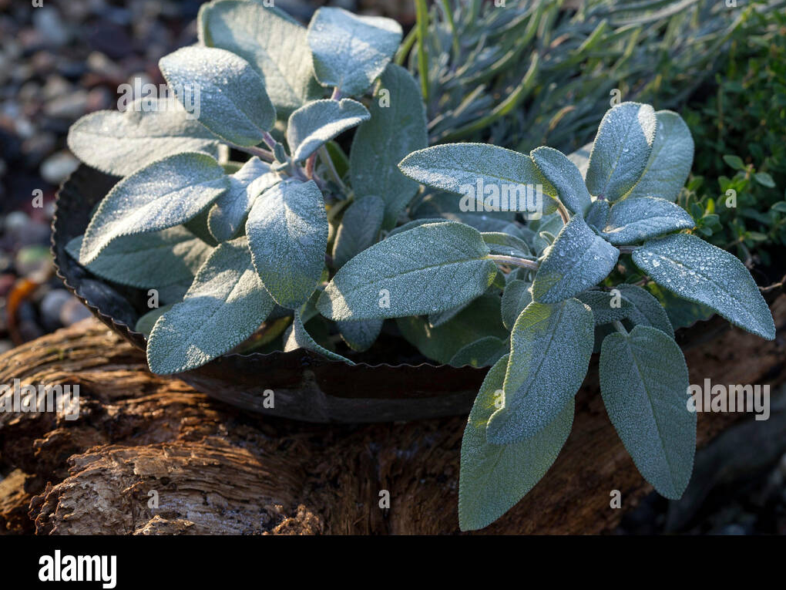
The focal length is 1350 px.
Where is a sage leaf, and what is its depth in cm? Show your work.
Location: (503, 461)
Opposite edges: (467, 530), (505, 361)
Size in the image = sqrt((505 - 467)^2 + (530 - 361)^2) = 173 px
Physical size ≈ 6.0 cm
Distance from the camera = focal length * physical size / size in the image = 1350 * 6.0 / 173 = 46.8 cm
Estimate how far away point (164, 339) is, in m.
0.477
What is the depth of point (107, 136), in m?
0.534
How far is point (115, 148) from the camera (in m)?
0.530
